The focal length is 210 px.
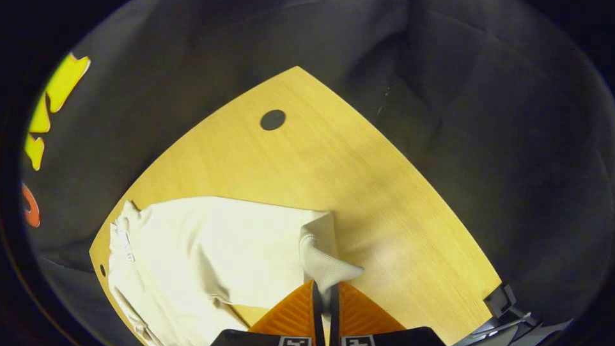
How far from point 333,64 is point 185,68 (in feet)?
1.349

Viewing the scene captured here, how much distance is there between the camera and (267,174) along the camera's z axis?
358 millimetres

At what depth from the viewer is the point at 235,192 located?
0.357 metres

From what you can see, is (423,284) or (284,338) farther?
(423,284)

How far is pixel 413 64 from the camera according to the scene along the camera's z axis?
0.512 meters

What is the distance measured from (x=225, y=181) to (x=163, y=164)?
239 mm

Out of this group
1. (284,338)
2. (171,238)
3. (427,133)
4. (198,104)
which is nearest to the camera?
(284,338)

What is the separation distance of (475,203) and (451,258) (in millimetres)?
541

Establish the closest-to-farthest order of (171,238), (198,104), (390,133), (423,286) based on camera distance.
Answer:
(423,286)
(171,238)
(198,104)
(390,133)

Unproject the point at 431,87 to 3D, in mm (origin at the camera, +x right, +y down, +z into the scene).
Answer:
(382, -322, 516)

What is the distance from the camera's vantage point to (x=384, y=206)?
293mm

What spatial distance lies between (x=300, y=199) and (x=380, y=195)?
0.127 metres

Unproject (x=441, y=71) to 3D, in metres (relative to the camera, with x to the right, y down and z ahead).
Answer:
(0.375, -0.350, 0.434)

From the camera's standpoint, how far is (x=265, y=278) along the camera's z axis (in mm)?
282

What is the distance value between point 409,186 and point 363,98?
0.606m

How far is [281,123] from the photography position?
15.75 inches

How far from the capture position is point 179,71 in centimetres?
32.6

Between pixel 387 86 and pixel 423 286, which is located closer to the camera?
pixel 423 286

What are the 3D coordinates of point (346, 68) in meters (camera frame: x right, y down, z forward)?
(0.114, -0.382, 0.574)

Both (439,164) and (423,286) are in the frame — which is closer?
(423,286)

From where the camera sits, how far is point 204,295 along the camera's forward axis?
279 mm

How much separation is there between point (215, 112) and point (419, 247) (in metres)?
0.550

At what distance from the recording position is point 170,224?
1.158 feet
